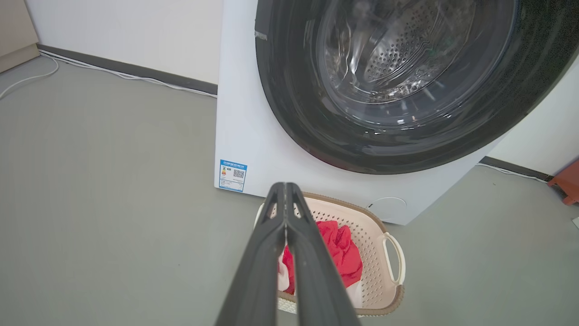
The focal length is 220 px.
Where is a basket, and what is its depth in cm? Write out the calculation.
Position in the image: (382, 288)
Opposite edges: (342, 201), (392, 311)
Apparent size = √((392 - 342)² + (311 - 201)²) = 121 px
Actual size ≈ 22.9 cm
Distance from the camera = focal length × actual size / apparent size = 220 × 22.9 / 121 = 41.6 cm
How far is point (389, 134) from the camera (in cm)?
44.6
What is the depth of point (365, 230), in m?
0.524
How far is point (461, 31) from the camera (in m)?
0.360
